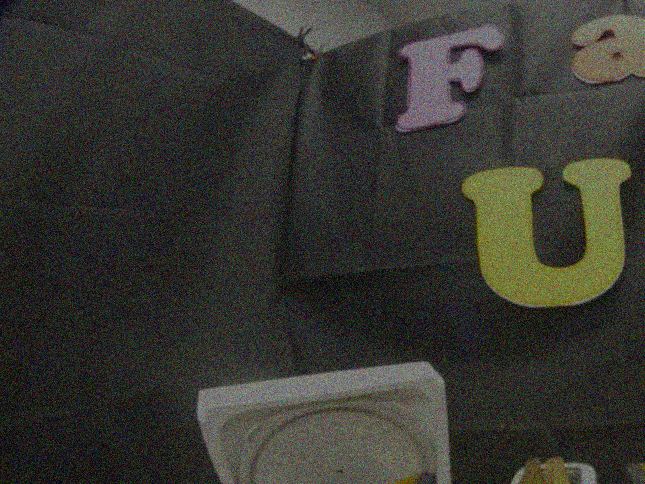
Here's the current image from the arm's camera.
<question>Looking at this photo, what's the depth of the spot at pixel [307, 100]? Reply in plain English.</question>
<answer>That's 132 cm.</answer>
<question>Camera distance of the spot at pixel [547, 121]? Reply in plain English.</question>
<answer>82 cm or so.</answer>
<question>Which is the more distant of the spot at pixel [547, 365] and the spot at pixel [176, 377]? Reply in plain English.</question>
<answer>The spot at pixel [176, 377] is further away.</answer>
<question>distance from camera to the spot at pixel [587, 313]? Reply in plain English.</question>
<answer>The depth is 69 cm.</answer>
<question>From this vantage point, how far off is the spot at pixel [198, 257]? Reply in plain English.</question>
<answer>The spot at pixel [198, 257] sits about 99 cm away.</answer>
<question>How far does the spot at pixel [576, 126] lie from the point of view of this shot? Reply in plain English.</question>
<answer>Somewhere near 78 cm.</answer>
